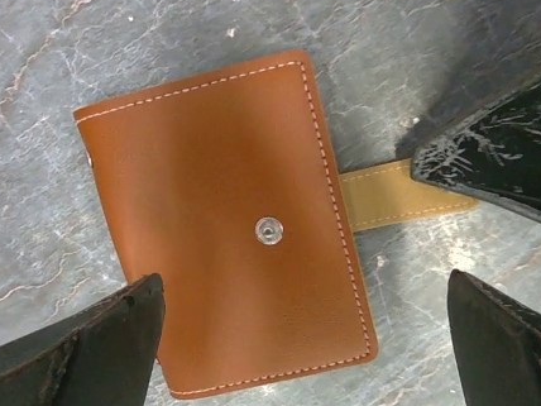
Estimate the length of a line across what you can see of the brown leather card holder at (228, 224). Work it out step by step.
Physical size: about 10.6 cm
Opposite edges: (243, 62), (336, 367)
Size in pixels = sqrt((336 - 243)^2 + (367 - 62)^2) = 319 px
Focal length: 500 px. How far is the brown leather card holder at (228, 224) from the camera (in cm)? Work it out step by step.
Depth = focal length * physical size / size in pixels = 500 * 10.6 / 319 = 16.6 cm
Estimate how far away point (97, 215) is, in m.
0.180
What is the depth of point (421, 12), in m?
0.167
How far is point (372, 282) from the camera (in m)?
0.187
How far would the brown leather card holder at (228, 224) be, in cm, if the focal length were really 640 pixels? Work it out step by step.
Depth = focal length * physical size / size in pixels = 640 * 10.6 / 319 = 21.3 cm
